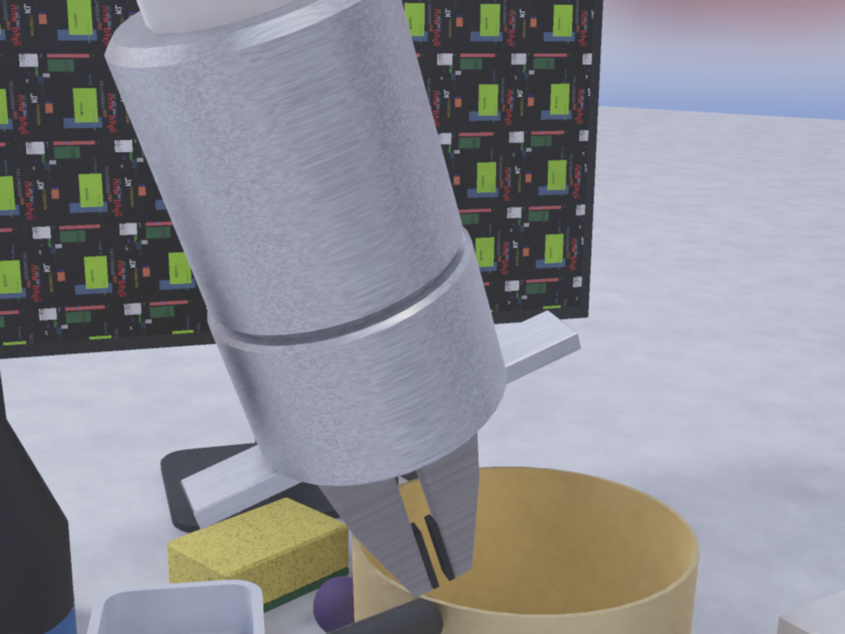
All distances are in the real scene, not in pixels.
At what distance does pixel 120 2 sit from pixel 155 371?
55.6cm

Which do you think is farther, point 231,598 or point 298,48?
point 231,598

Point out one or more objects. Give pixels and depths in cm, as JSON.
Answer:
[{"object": "ball", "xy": [334, 603], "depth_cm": 75.9}]

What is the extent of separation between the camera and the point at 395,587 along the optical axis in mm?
608

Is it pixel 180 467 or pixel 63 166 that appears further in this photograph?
pixel 180 467

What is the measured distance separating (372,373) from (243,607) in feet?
1.802

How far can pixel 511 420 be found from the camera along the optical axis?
119.6 centimetres

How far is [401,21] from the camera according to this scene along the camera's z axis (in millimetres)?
254

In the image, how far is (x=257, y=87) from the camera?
9.16 inches

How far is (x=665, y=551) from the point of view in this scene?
0.711 meters

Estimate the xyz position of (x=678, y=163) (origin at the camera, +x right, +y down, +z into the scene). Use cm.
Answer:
(72.9, -43.8, 329.5)

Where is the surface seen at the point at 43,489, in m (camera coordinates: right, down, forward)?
(-0.163, 0.074, 0.499)

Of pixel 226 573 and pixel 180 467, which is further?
pixel 180 467

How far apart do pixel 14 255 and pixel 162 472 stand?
239 mm

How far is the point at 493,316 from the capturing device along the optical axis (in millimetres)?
1044

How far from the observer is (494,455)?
1101 mm

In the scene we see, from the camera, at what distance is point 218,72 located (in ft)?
0.758

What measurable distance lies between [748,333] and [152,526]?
889 millimetres
